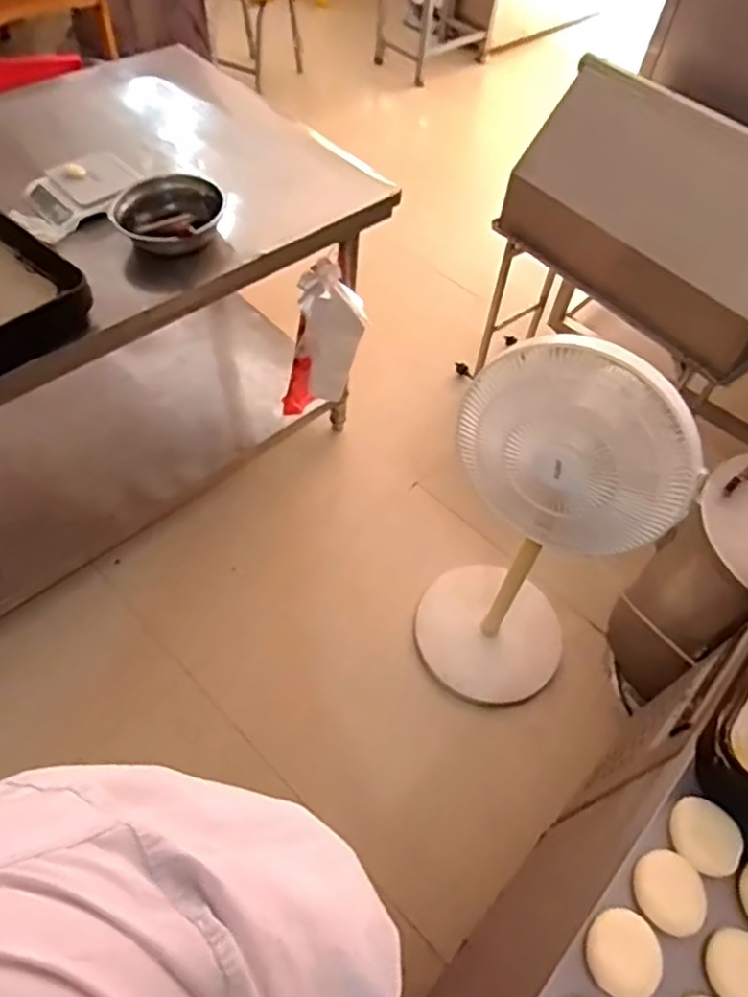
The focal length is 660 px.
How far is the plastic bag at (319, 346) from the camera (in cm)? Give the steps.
Edge pixels: (322, 257), (301, 414)
Real size ≈ 35.9 cm
Size in the image = √((322 - 301)² + (414 - 257)²) = 158 px
Depth = focal length · real size / size in the image = 660 · 35.9 / 158 = 150.0 cm
